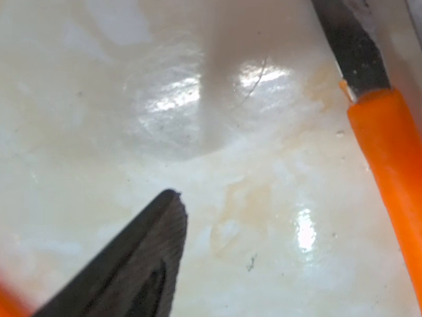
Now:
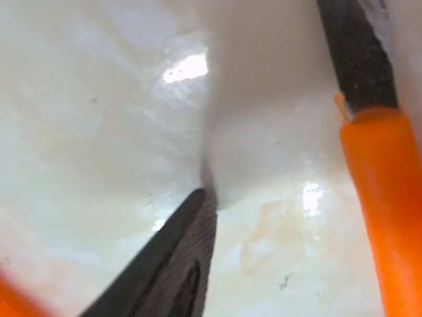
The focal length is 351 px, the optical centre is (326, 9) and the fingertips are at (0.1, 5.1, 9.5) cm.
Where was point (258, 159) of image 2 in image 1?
[227, 140]
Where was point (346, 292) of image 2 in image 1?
[307, 271]
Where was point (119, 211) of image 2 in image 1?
[100, 198]
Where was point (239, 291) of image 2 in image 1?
[209, 275]
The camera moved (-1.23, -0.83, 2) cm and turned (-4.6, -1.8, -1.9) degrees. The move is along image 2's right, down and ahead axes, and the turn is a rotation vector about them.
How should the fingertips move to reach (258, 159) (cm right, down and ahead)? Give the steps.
Match in image 1: (227, 140)
Lens distortion: small
Corrected for the turn = (227, 140) rotated by (4.6, 1.8, 1.9) degrees = (237, 105)
Parallax in y = 105 - 159 = -54 px
Pixels from centre = 105 - 9 = 96 px
Depth = (focal length * move down - pixels from centre * move ahead) / parallax = (351 * (-0.83) - 96 * 2) / (-54) = (-291.33 - 192) / (-54) = -483.33 / (-54) = 9.0 cm
Right of the camera ~ -1.7 cm
Down from the camera ~ 3.5 cm
From the fingertips = (right, down, depth) - fingertips = (-1.7, 3.5, 9.0) - (0.1, 5.1, 9.5) = (-1.8, -1.6, -0.5) cm
Between the fingers? maybe
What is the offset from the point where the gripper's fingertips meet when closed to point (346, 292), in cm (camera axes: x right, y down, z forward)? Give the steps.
Match in image 1: (307, 271)
Lens distortion: small
Corrected for the turn = (307, 271) rotated by (4.6, 1.8, 1.9) degrees = (311, 229)
Parallax in y = 229 - 292 = -63 px
Pixels from centre = 229 - 9 = 220 px
Depth = (focal length * move down - pixels from centre * move ahead) / parallax = (351 * (-0.83) - 220 * 2) / (-63) = (-291.33 - 440) / (-63) = -731.33 / (-63) = 11.6 cm
Right of the camera ~ 0.7 cm
Down from the camera ~ 8.7 cm
From the fingertips = (right, down, depth) - fingertips = (0.7, 8.7, 11.6) - (0.1, 5.1, 9.5) = (0.6, 3.6, 2.1) cm
Between the fingers? no
